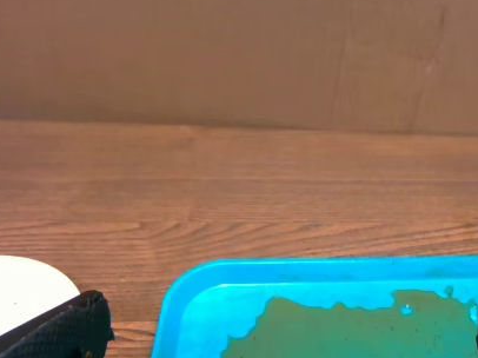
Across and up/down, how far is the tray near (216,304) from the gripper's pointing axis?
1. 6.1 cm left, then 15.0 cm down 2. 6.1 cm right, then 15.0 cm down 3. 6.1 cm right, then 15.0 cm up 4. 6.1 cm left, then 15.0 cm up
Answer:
1.
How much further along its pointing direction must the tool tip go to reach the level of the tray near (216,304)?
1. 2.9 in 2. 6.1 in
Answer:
2.
